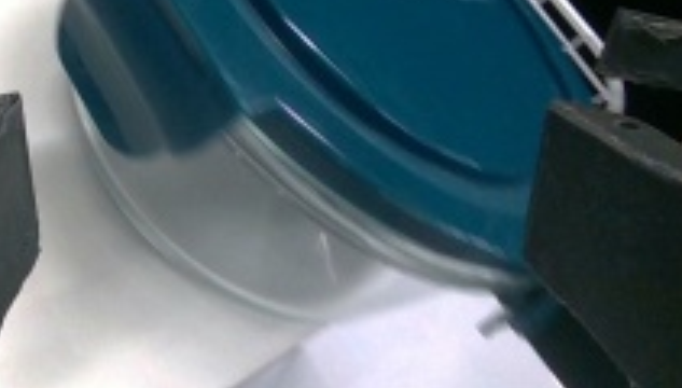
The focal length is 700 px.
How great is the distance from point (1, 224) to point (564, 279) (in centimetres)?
8.1

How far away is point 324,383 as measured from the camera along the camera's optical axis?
46.0 cm

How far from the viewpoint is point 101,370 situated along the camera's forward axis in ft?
1.149

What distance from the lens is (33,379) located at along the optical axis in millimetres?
323

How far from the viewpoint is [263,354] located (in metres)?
0.425

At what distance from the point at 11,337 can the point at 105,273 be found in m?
0.067

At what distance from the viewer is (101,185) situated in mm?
412

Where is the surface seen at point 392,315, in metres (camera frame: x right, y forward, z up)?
(0.036, 0.541, -0.090)

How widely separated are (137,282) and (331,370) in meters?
0.148

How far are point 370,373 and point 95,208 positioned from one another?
21.9 cm

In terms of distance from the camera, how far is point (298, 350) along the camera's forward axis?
18.14 inches

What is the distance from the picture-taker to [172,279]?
0.411 meters

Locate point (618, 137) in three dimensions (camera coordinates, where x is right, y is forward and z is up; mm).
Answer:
(36, 98, 8)

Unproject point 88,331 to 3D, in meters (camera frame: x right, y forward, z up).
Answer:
(-0.132, 0.356, -0.072)

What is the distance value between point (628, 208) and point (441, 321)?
1.616 feet

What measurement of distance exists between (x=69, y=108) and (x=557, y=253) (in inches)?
15.10

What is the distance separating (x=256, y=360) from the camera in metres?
0.420

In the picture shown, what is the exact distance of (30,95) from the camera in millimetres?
414
